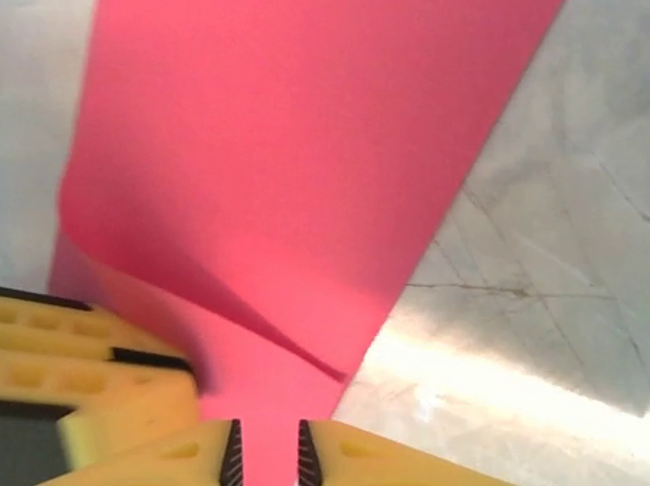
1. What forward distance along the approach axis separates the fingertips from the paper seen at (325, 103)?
4.4 centimeters
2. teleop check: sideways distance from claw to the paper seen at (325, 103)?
right: 1.1 centimeters
